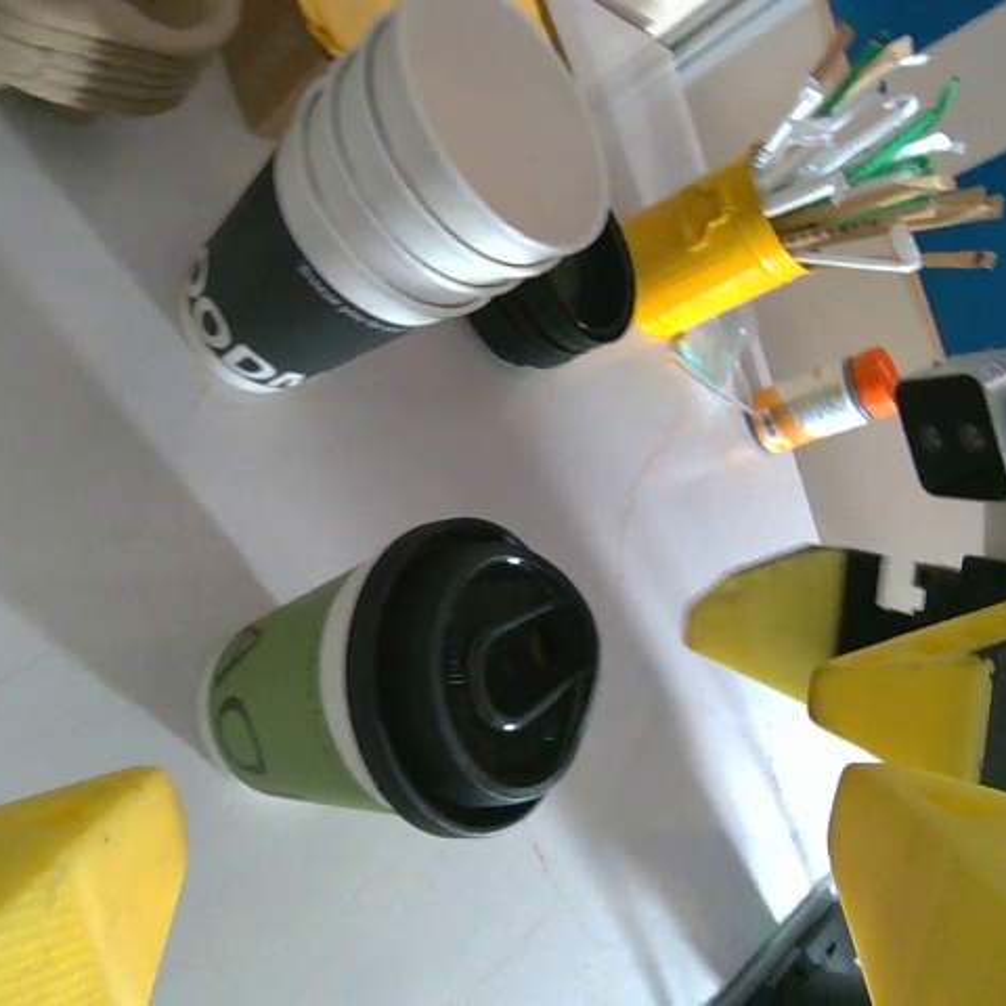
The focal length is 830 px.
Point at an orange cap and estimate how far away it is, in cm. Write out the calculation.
Position in the image: (875, 372)
Opposite edges: (866, 350), (888, 416)
Size in the image = sqrt((888 - 866)**2 + (416 - 350)**2) = 70 px
Physical size ~ 5.2 cm
Distance from the camera = focal length * physical size / size in the image = 830 * 5.2 / 70 = 61.7 cm
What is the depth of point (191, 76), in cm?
28.2
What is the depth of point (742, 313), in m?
0.689
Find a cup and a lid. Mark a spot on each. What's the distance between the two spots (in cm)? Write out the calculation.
Cup: at (418, 690), depth ~ 20.3 cm
Lid: at (474, 638), depth ~ 21.7 cm
Offset in the image plane ~ 1.7 cm
Depth offset = 21.7 - 20.3 = 1.4 cm
Distance = sqrt(offset in the image plane**2 + depth offset**2) = sqrt(1.7**2 + 1.4**2) = 2.2 cm
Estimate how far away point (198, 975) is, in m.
0.265
